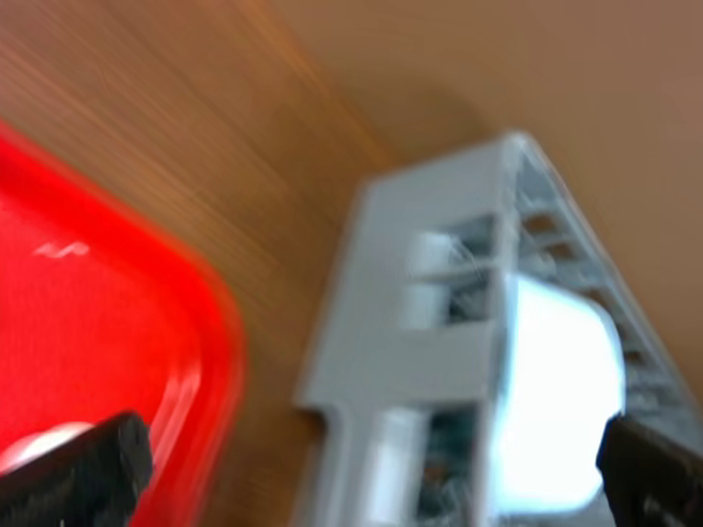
Compare the depth of the spot at pixel column 100, row 473 and the spot at pixel column 179, row 236; which is closer to the camera? Tell me briefly.
The spot at pixel column 100, row 473 is nearer the lens.
From where this photo was taken, how far away is the spot at pixel column 157, row 78, in millimetres? No need to be exact. Tell me briefly.
Estimated at 222 mm.
The spot at pixel column 135, row 275 nearer to the lens than the spot at pixel column 527, row 97?
Yes
whether the spot at pixel column 618, row 265 is farther from the viewer than the spot at pixel column 164, row 192
Yes
